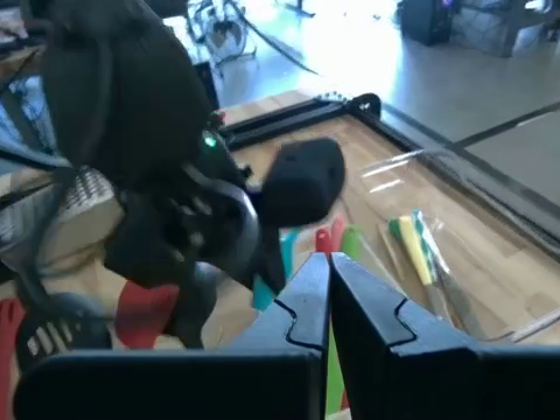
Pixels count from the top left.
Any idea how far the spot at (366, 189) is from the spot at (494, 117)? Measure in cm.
219.6 cm
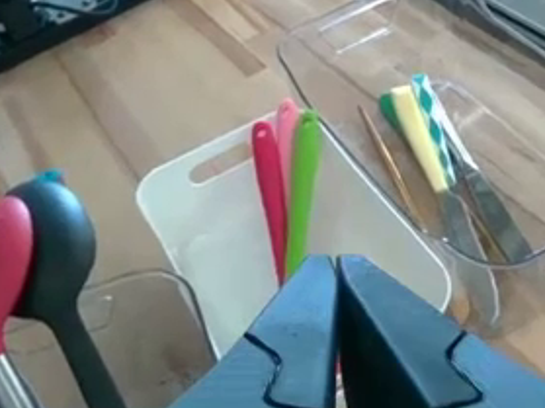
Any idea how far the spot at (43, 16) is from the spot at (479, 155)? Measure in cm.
49.3 cm
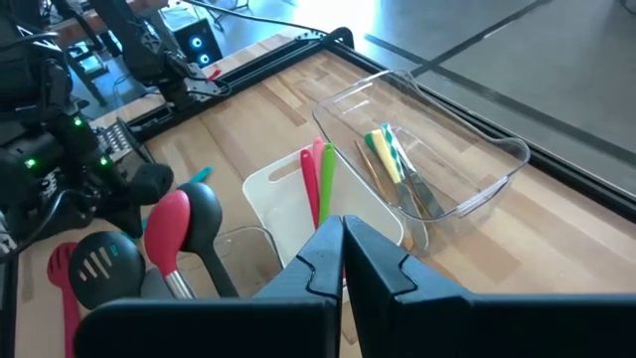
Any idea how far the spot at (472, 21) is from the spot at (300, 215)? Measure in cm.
260.2 cm
